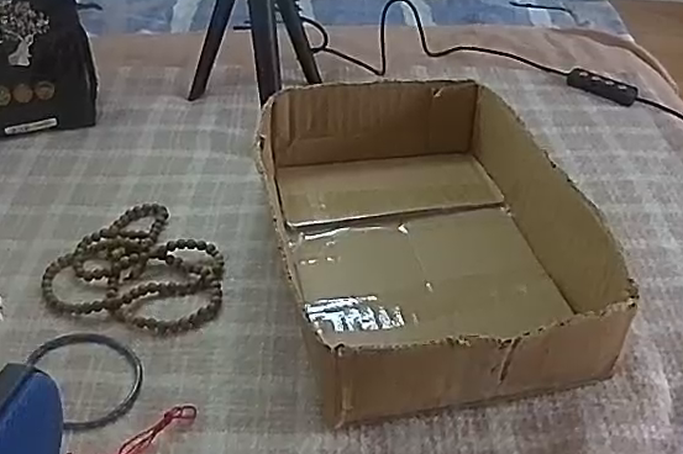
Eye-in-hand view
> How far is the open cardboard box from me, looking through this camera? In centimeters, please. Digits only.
42.6
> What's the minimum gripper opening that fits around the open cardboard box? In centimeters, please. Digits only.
19.1
